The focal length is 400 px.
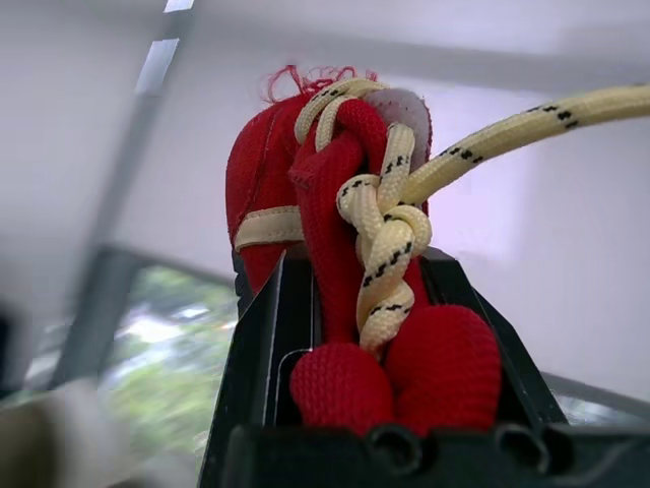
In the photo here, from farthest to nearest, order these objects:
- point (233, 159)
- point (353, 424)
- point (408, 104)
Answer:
point (233, 159) → point (408, 104) → point (353, 424)

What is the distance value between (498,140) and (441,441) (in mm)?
46

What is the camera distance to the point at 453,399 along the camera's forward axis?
0.06 metres

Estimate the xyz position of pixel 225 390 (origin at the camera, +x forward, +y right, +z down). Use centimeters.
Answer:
(6.0, -1.5, 2.2)

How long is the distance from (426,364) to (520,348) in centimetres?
1.9

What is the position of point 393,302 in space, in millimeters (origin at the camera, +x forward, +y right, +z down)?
(66, 11, 10)

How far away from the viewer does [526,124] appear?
0.06 meters

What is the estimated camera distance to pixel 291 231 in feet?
0.34

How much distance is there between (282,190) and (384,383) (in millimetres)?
64

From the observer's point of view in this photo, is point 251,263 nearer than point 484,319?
No

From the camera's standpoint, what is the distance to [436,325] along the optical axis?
0.201 feet

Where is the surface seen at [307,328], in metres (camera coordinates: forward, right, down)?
(0.066, -0.003, 0.014)

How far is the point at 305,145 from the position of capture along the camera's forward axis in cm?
9.2

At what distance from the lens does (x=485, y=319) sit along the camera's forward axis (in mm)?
66

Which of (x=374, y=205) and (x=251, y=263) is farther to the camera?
(x=251, y=263)

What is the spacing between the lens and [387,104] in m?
0.08

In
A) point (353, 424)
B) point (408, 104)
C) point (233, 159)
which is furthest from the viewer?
point (233, 159)

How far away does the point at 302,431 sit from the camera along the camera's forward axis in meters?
0.06

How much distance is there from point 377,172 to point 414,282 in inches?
0.84

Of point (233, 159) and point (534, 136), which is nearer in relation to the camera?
point (534, 136)

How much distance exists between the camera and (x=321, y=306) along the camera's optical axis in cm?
7.1

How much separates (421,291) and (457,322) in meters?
0.01
